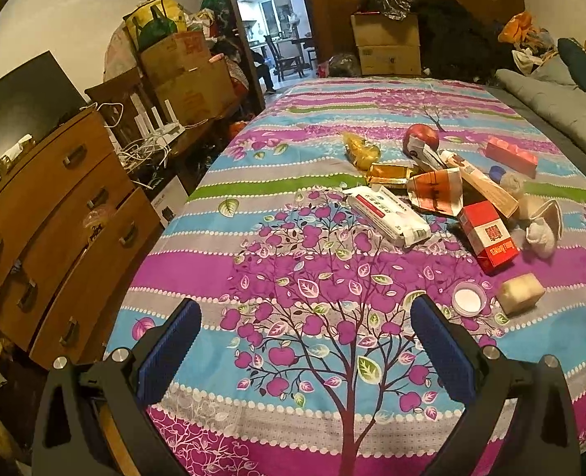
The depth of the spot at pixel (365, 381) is 0.19 m.
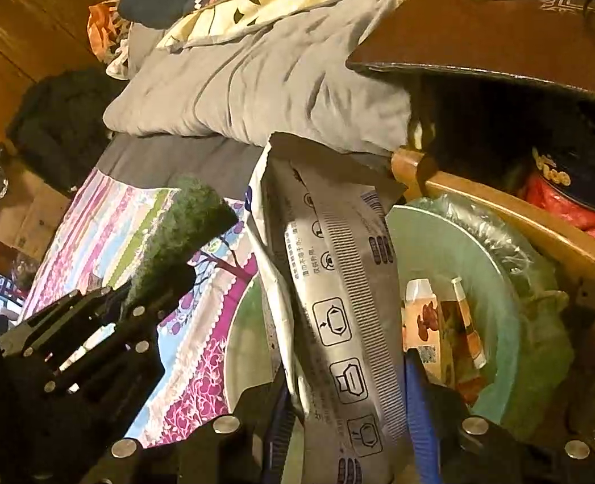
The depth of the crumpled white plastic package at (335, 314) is 0.11 m.
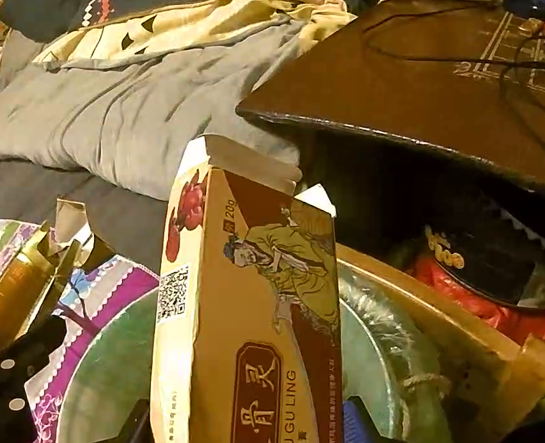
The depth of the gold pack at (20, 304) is 0.18 m.
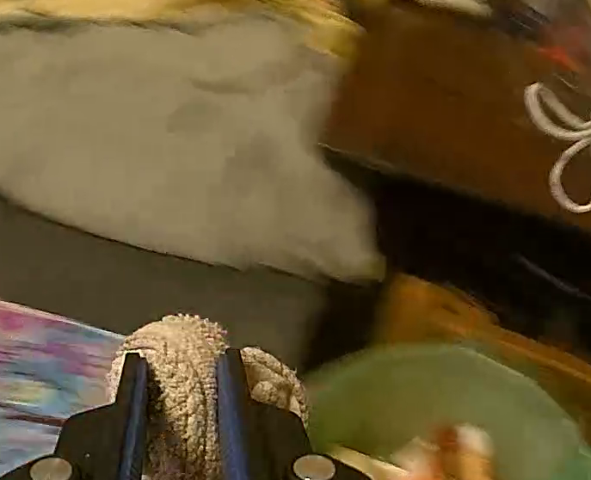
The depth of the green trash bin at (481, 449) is 0.33 m.
